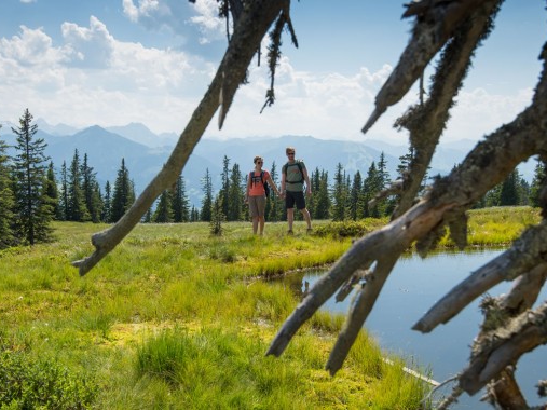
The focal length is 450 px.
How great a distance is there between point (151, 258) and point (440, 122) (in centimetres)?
1169

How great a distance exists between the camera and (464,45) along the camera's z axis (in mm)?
2469

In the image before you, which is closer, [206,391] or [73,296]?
[206,391]

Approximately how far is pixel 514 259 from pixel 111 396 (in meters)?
4.28

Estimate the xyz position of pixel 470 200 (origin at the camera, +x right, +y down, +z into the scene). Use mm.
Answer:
(954, -23, 2231)

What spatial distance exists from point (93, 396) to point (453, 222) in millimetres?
4105

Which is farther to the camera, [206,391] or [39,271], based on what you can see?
[39,271]

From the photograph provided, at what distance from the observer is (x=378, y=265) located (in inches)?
90.7

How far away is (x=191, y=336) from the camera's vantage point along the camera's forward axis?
6460mm

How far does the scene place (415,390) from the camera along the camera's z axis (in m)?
5.67

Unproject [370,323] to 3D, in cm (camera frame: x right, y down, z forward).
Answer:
(185, 226, 874)

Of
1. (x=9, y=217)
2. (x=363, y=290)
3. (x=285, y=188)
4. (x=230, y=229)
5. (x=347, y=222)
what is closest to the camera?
(x=363, y=290)

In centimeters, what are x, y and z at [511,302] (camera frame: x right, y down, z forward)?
(134, 55, 260)

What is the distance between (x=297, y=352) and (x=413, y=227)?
15.9 feet

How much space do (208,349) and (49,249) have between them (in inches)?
519

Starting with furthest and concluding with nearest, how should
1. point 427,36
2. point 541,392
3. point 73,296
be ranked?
point 73,296, point 541,392, point 427,36

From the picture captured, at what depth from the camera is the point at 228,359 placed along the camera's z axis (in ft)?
19.7

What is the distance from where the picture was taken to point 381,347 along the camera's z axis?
24.4 ft

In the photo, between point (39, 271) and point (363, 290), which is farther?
point (39, 271)

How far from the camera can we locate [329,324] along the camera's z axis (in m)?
8.35

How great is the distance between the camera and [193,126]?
8.41ft

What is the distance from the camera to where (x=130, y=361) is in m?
5.68

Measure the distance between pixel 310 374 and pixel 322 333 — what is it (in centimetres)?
200
